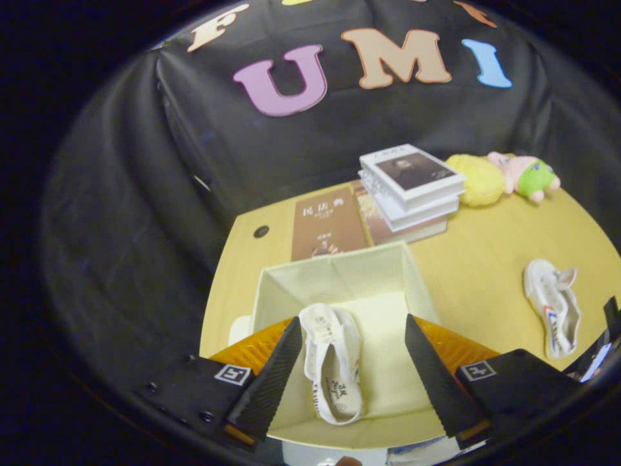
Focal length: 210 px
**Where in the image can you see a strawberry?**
There isn't a strawberry in this view.

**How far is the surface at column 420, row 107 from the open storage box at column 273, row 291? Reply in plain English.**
~79.4 cm

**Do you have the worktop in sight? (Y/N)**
Y

